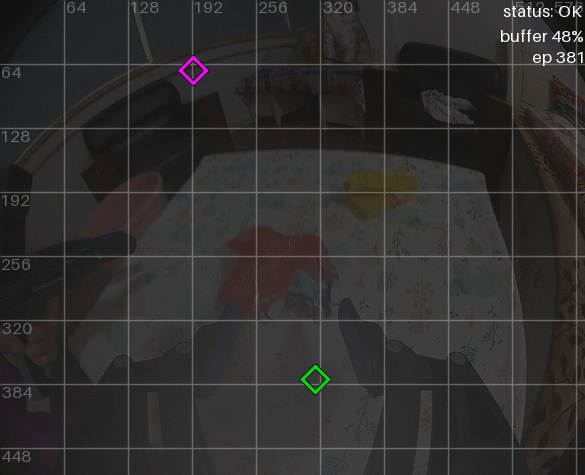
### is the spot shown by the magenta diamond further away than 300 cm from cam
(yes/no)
No

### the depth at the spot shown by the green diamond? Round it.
15 cm

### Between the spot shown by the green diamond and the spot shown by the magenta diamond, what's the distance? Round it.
221 cm

